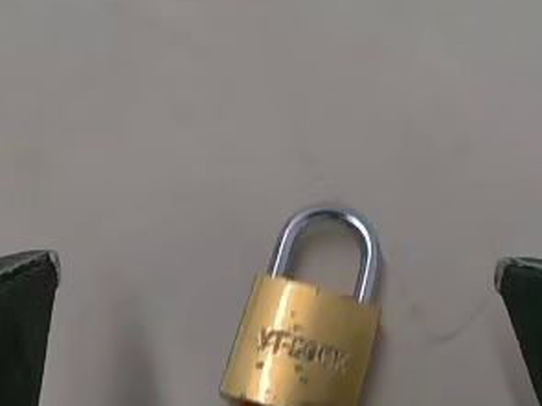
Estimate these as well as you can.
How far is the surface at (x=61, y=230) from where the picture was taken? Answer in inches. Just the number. 5.6
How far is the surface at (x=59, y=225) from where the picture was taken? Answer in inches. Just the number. 5.7
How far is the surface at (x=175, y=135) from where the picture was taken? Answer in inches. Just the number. 6.1
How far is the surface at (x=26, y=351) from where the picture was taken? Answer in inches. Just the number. 3.3
